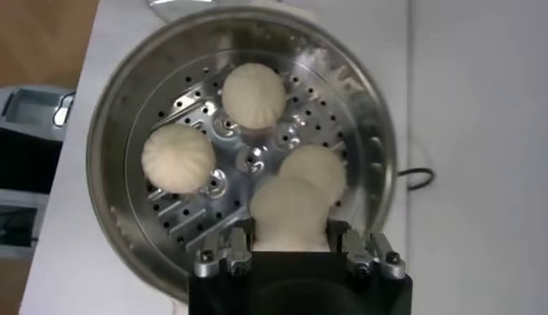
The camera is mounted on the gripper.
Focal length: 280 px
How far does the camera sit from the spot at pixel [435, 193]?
52.9 centimeters
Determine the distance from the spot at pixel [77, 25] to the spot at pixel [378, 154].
153.3 centimeters
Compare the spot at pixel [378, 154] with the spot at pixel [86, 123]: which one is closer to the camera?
The spot at pixel [378, 154]
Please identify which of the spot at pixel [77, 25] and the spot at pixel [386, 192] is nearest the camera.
The spot at pixel [386, 192]
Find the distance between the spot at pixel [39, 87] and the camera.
103.5 centimeters
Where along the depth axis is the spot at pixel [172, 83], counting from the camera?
34.3 centimeters
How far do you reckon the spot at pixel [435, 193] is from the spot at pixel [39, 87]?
131.7 centimeters
